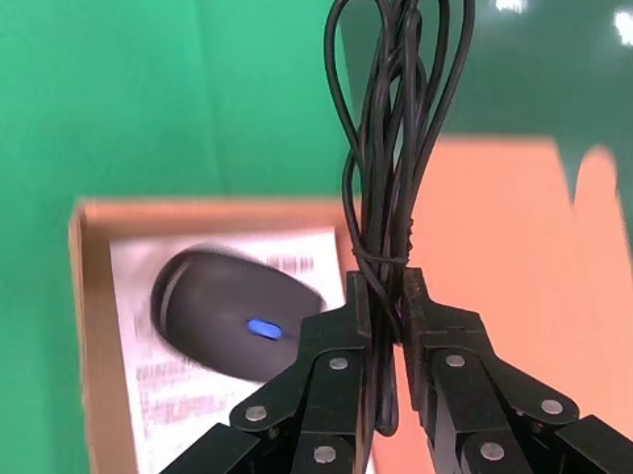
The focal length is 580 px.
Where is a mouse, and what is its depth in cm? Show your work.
Position in the image: (232, 307)
Opposite edges: (203, 364), (255, 262)
Size in pixels = √((255 − 203)² + (364 − 262)²) = 114 px
True size ≈ 6.4 cm
Distance from the camera = focal length × true size ÷ size in pixels = 580 × 6.4 ÷ 114 = 32.6 cm
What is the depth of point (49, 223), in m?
0.311
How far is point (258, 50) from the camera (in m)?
0.407
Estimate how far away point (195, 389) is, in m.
0.332
